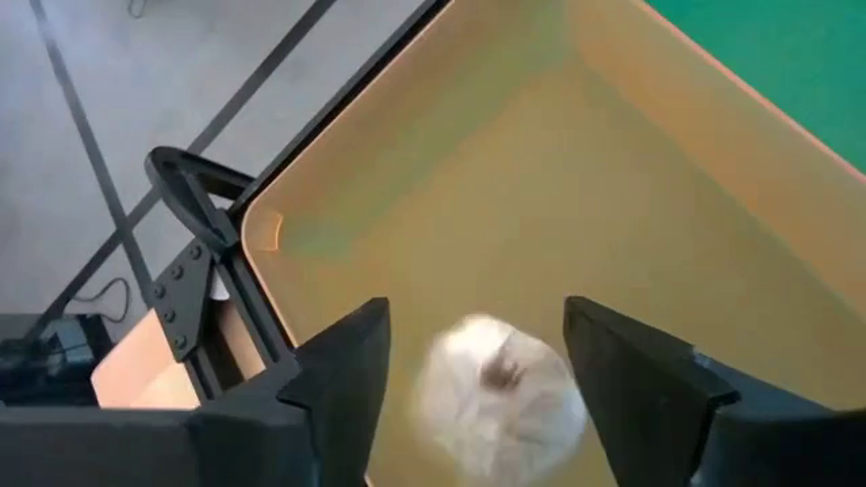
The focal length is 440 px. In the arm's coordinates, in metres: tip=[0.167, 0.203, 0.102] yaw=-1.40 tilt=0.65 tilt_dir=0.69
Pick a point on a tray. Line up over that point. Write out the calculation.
Tray: pixel (650, 203)
Going straight down, the gripper lands at: (541, 330)
Offset right in the image ≈ 0.052 m
Offset up in the image ≈ 0.056 m
Image right, in the arm's axes = (cos(yaw), sin(yaw)) = (cos(-1.40), sin(-1.40)) = (0.170, -0.985)
Image up, in the arm's axes = (-sin(yaw), cos(yaw)) = (0.985, 0.170)
Move = offset right × image right + offset up × image up = 0.052 × (0.170, -0.985) + 0.056 × (0.985, 0.170) = (0.064, -0.042) m
New position = tip + move = (0.167, 0.203) + (0.064, -0.042) = (0.231, 0.161) m
Distance to move = √(0.064² + (-0.042)²) = 0.077 m
Lined up to begin with (within 0.02 m)? 0.077 ≥ 0.02, so no
